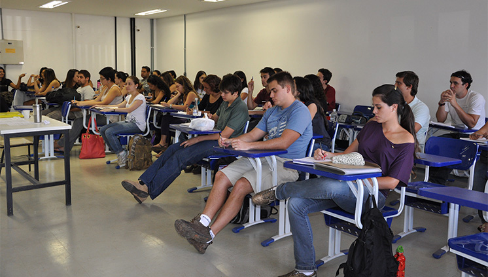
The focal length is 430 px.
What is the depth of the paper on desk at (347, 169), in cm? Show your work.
Edges: (313, 166), (381, 172)
Physical size: about 36.6 cm
Apparent size = sqrt((381 - 313)^2 + (172 - 166)^2) = 68 px
Distance = focal length * physical size / apparent size = 430 * 36.6 / 68 = 231.4 cm
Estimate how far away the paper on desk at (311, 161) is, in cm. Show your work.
Edges: (292, 161), (331, 161)
Physical size: about 23.8 cm
Apparent size = 331 - 292 = 39 px
Distance = focal length * physical size / apparent size = 430 * 23.8 / 39 = 262.4 cm
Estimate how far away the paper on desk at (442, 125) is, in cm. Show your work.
Edges: (429, 123), (455, 127)
Physical size: about 29.1 cm
Apparent size = sqrt((455 - 429)^2 + (127 - 123)^2) = 26 px
Distance = focal length * physical size / apparent size = 430 * 29.1 / 26 = 481.3 cm
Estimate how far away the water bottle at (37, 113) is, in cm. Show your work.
Edges: (36, 103), (38, 123)
Physical size: about 18.6 cm
Apparent size = sqrt((38 - 36)^2 + (123 - 103)^2) = 20 px
Distance = focal length * physical size / apparent size = 430 * 18.6 / 20 = 399.9 cm
